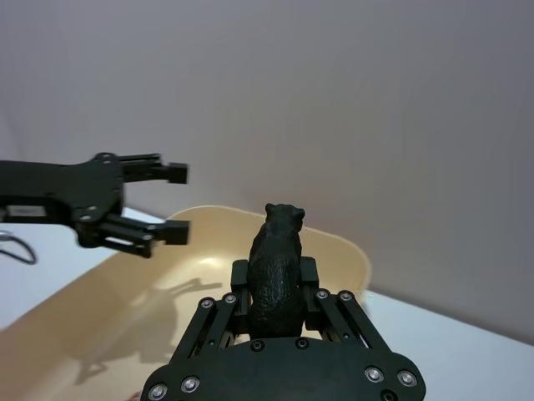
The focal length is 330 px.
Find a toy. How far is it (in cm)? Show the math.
Pixel: (277, 259)
Edges: (248, 271), (300, 270)
Apparent size = √((300 − 248)² + (271 − 270)²) = 52 px
Real size ≈ 2.6 cm
Distance = focal length × real size ÷ apparent size = 330 × 2.6 ÷ 52 = 16.5 cm
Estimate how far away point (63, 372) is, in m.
0.313
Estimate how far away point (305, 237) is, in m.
0.378
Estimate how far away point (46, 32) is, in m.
0.489
